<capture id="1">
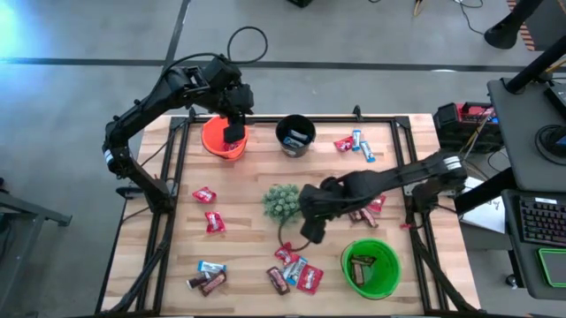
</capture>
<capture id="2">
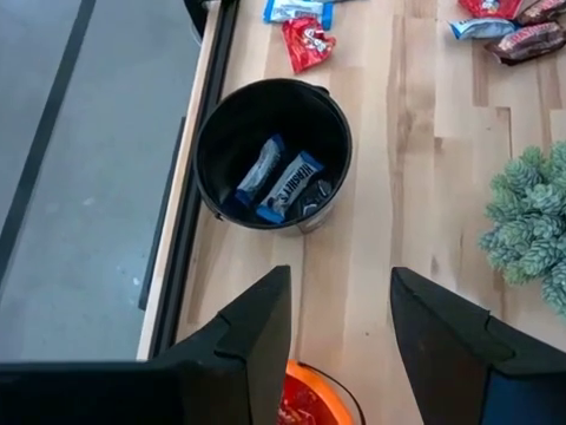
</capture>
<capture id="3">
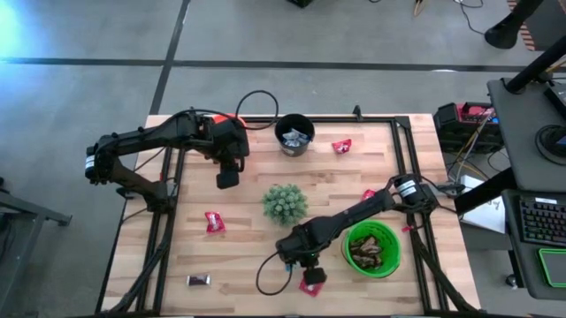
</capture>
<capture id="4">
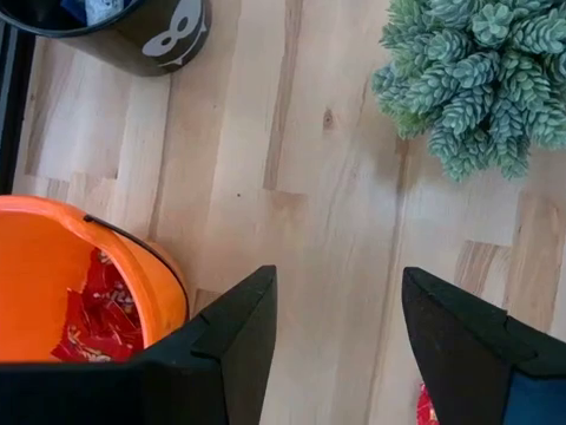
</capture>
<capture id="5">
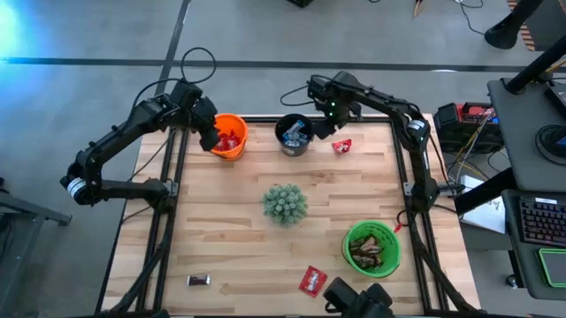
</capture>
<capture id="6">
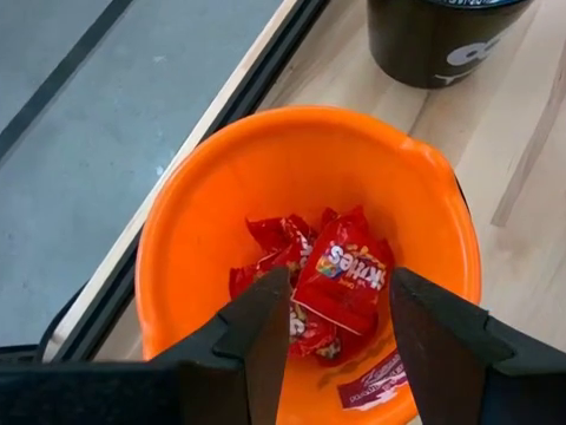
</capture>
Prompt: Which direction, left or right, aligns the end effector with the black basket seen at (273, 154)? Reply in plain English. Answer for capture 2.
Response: Going by the photo, left.

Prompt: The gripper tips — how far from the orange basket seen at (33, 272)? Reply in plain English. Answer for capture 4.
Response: Estimated at 274 millimetres.

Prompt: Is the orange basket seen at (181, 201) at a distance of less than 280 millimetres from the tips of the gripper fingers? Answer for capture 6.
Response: yes

